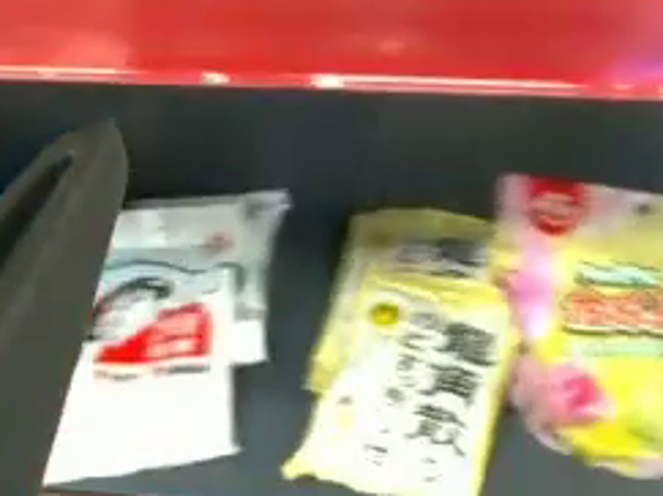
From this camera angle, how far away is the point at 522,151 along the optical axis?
2.426 feet

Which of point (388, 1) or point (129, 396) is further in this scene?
point (129, 396)

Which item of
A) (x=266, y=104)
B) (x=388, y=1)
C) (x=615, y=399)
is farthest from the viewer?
(x=266, y=104)

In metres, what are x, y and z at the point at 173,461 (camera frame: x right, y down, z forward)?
(-0.110, 0.151, 0.661)

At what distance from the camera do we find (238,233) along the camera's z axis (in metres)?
0.746

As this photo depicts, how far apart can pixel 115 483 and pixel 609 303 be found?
1.198 ft

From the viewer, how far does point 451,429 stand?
63.4cm

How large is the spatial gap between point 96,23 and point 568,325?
0.361 meters

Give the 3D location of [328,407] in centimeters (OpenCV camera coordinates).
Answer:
(0.1, 11.4, 65.4)

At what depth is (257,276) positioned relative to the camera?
0.752 metres

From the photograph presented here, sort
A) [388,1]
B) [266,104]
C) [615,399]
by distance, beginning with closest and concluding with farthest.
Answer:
[388,1] → [615,399] → [266,104]

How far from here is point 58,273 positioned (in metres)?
0.104

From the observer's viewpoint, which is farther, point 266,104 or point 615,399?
point 266,104

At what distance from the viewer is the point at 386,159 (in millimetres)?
774

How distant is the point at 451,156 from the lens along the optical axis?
2.487ft

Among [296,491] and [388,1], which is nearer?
[388,1]

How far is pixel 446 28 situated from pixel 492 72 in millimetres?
22

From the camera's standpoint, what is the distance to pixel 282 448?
66.1 cm

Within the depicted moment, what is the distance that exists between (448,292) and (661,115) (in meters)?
0.221

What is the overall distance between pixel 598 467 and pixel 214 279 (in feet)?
1.045

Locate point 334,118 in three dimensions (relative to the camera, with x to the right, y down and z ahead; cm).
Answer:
(0.5, -10.8, 75.2)

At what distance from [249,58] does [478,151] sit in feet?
1.507

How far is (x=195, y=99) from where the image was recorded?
0.764 m
